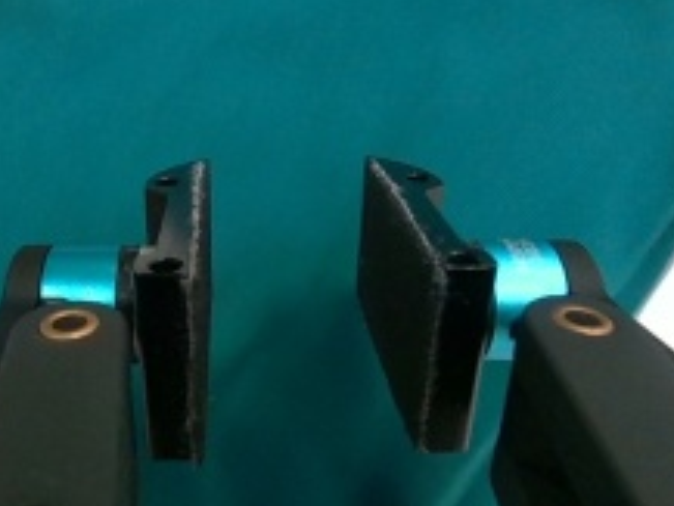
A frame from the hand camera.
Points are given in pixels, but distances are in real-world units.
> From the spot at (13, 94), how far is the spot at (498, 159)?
around 0.156 m
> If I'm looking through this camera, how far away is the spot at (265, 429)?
around 0.178 m
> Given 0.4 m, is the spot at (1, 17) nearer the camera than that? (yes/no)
yes
